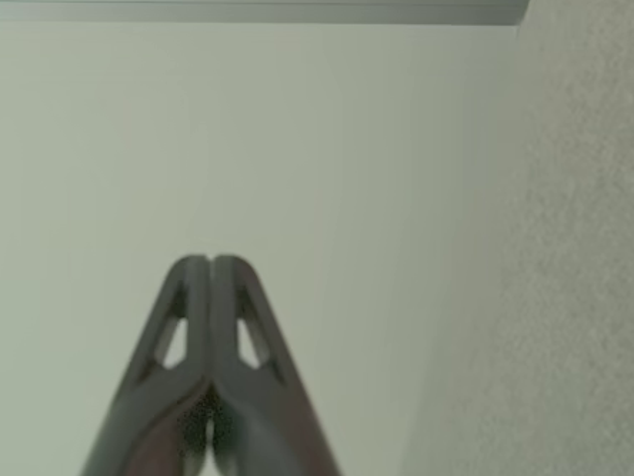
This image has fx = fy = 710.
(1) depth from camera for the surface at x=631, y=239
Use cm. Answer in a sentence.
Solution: The surface at x=631, y=239 appears at a camera distance of 24.9 centimeters.
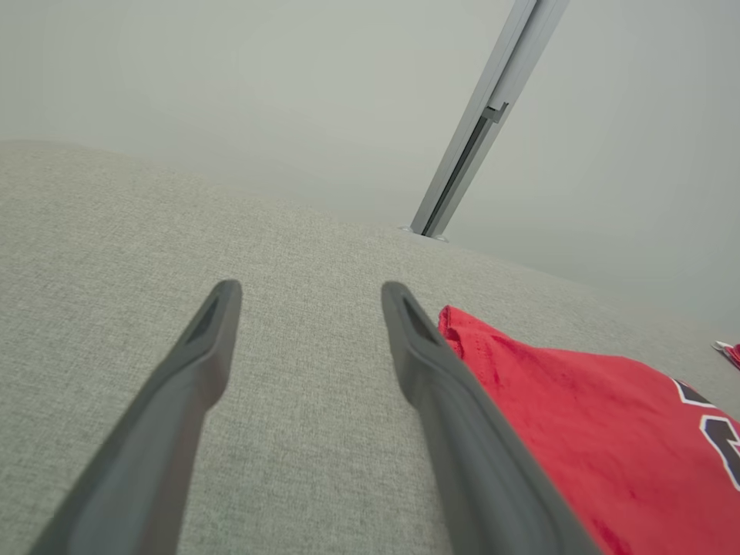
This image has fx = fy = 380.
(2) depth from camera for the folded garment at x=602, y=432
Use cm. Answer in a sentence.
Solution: The folded garment at x=602, y=432 appears at a camera distance of 21.0 centimeters.
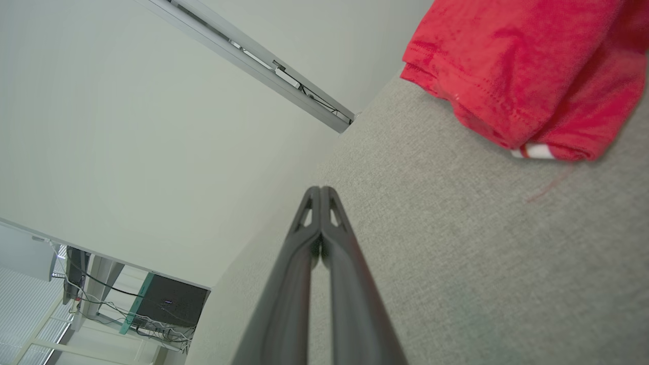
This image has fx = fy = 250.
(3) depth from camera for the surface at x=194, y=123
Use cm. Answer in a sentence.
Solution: The surface at x=194, y=123 appears at a camera distance of 69.8 centimeters.
